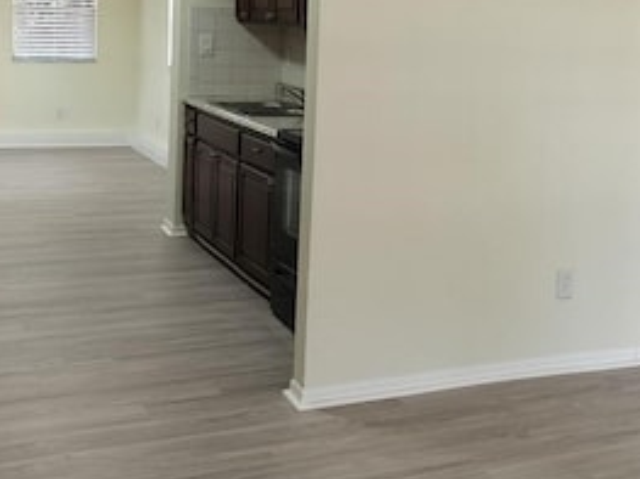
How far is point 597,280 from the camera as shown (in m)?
4.53

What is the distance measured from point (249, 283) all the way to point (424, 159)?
6.45ft

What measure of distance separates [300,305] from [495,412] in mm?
854

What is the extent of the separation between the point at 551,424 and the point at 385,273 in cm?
85

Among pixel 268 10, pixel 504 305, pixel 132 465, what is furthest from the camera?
pixel 268 10

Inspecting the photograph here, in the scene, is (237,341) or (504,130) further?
(237,341)

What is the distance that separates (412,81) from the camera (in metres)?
4.08

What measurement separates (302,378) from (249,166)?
1818mm

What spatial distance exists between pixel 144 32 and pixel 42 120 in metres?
1.34

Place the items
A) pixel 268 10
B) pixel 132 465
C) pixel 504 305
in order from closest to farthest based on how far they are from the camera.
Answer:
1. pixel 132 465
2. pixel 504 305
3. pixel 268 10

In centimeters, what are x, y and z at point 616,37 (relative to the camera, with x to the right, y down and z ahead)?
(124, -84, 430)

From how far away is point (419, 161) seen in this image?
13.7ft

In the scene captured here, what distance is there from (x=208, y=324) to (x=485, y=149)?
1.75 metres

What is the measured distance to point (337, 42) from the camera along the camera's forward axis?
156 inches

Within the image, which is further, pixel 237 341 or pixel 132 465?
pixel 237 341

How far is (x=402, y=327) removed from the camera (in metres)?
4.29

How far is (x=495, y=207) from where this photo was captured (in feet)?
14.1

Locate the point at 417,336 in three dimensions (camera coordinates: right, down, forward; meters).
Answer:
(0.39, 0.38, 4.32)

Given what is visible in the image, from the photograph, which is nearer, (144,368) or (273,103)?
(144,368)

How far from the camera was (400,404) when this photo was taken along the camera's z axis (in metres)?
4.23

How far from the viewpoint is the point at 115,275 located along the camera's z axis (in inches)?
244

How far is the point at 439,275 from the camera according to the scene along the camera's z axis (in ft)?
14.1

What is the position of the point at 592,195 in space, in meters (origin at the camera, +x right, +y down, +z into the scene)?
(1.15, -0.18, 4.43)
